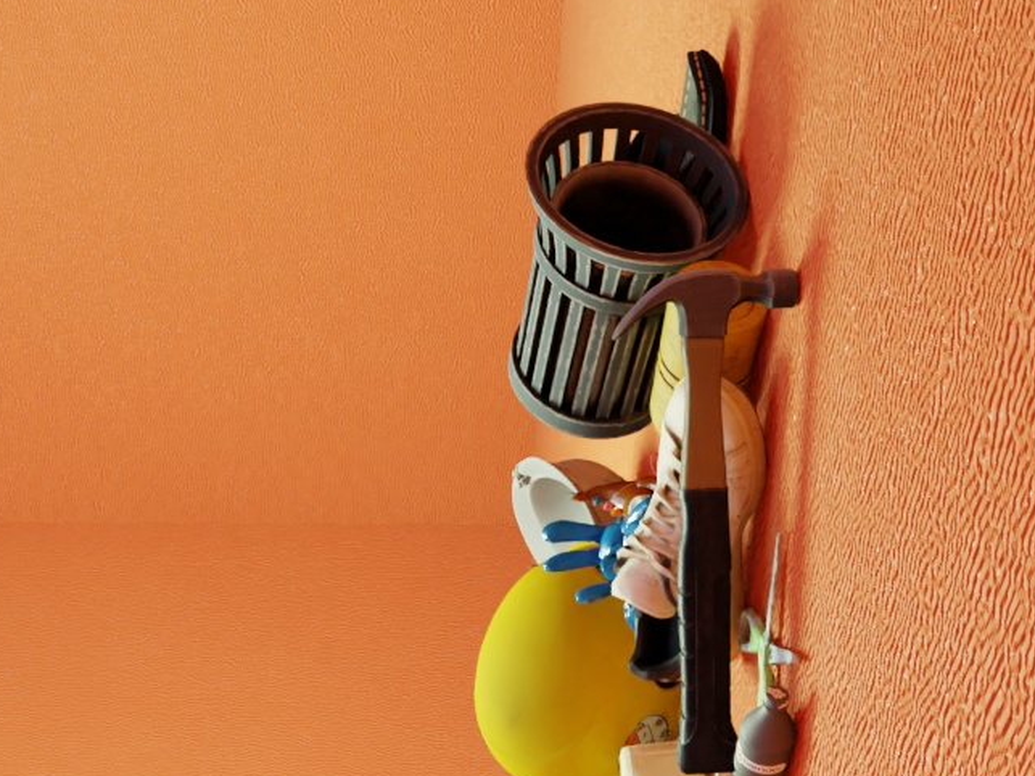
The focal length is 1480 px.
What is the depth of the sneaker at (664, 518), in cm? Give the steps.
Edges: (725, 378), (665, 619)
True span across the line of sight ≈ 17.5 cm
Span in the image = √((725 − 665)² + (619 − 378)²) = 248 px
Depth = focal length × true span / span in the image = 1480 × 17.5 / 248 = 104.4 cm
